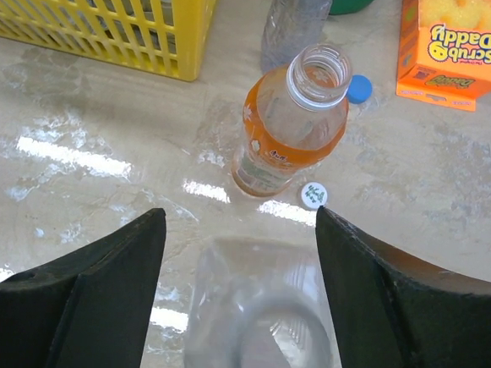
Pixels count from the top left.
In this image, the cap at (360, 89) sits on the gripper's right.
Right now, the bottle at (297, 106) is 0.063m from the gripper tips.
The separation between the fingertips and the orange packet measures 0.348m.
